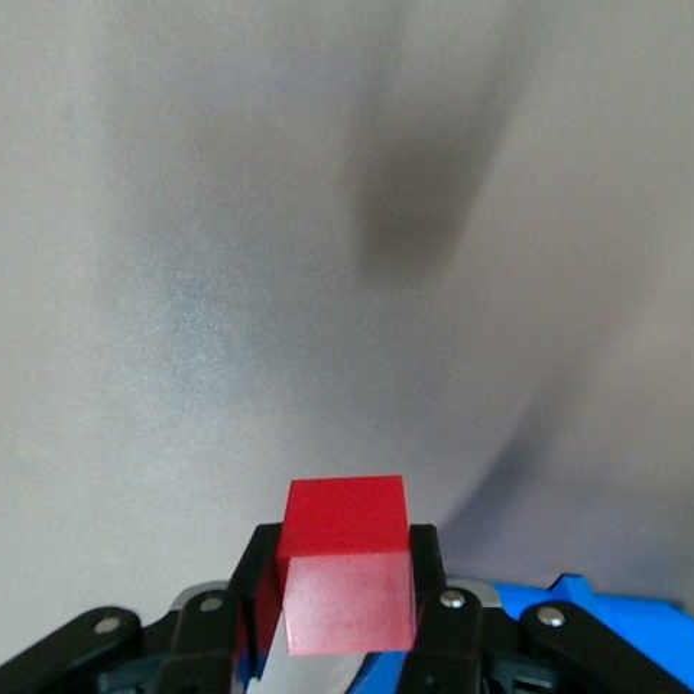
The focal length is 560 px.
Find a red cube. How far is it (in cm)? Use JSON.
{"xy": [344, 564], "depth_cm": 14.4}
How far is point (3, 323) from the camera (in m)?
0.23
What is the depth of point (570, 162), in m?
0.21
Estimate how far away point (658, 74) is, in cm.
19.8
